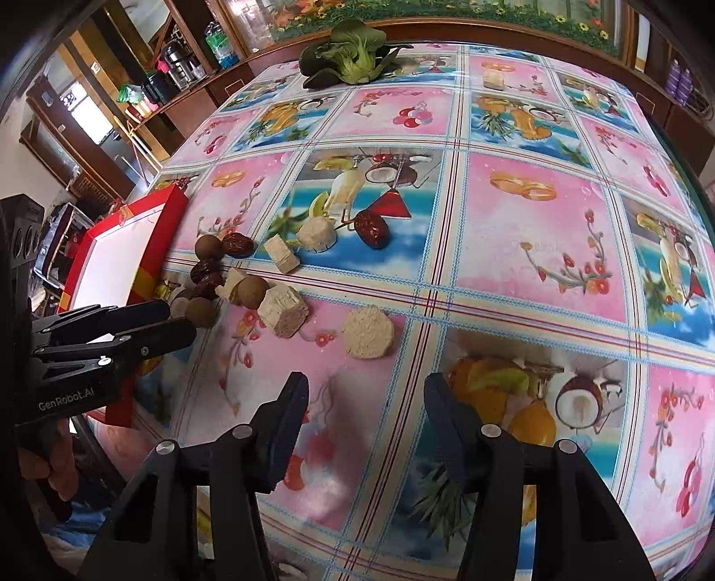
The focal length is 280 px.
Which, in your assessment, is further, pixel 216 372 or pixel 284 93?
pixel 284 93

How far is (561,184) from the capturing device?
0.533 feet

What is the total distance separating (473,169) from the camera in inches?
7.21

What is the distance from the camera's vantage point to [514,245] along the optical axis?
0.153 metres

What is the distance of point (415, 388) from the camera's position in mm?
135

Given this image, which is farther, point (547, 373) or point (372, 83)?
point (372, 83)

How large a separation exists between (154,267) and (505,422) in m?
0.310

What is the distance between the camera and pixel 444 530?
0.100 m

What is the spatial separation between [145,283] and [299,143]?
210mm

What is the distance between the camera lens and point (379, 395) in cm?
13.7

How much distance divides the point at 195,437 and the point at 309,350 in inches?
4.19

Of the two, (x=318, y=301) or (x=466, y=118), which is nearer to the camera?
(x=318, y=301)

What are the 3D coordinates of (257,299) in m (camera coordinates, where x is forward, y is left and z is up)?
(0.160, 0.066, 0.005)

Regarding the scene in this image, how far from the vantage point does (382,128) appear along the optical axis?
228 mm

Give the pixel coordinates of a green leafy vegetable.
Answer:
(352, 56)

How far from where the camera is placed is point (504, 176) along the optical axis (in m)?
0.175

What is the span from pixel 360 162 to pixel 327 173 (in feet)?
0.099

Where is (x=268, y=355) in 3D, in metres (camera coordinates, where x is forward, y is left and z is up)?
(0.159, 0.059, -0.030)
